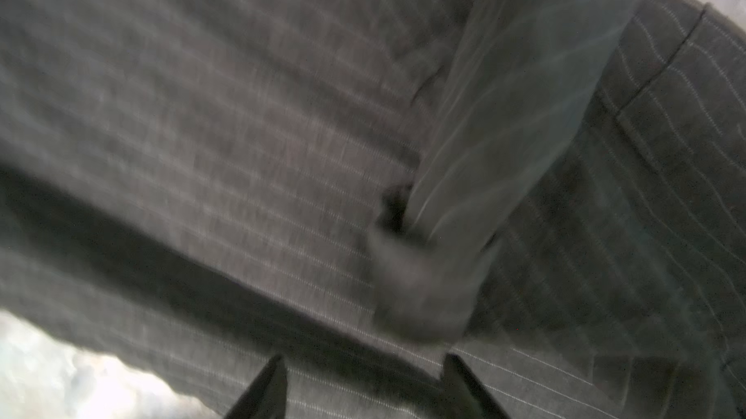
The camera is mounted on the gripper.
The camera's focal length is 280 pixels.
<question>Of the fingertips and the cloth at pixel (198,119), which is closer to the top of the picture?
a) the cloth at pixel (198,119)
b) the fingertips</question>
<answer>a) the cloth at pixel (198,119)</answer>
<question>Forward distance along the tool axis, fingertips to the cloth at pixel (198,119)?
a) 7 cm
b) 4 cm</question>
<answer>a) 7 cm</answer>
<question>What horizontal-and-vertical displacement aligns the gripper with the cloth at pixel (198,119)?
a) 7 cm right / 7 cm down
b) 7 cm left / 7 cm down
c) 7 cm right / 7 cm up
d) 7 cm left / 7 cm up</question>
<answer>d) 7 cm left / 7 cm up</answer>
